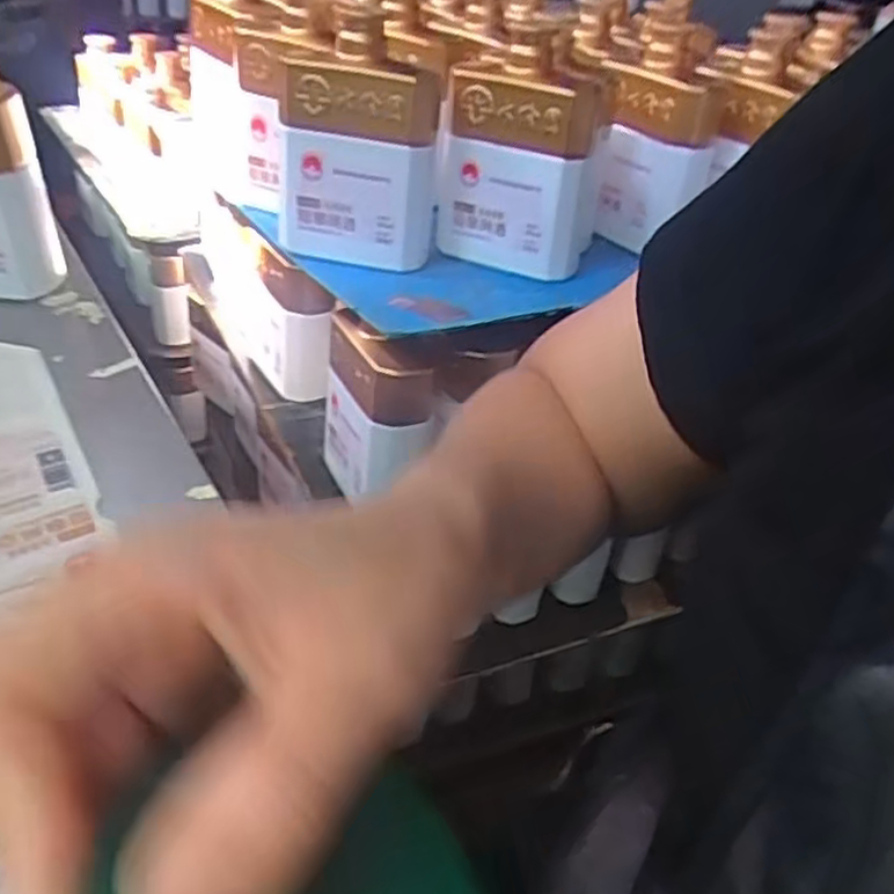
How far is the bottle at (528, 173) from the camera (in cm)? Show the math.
Edges: (545, 37), (528, 277)
Physical span ≈ 18.0 cm
Span in the image = √((545 − 528)² + (277 − 37)²) = 241 px
Focal length ≈ 840 px
Distance = focal length × physical span ÷ span in the image = 840 × 18.0 ÷ 241 = 62.7 cm
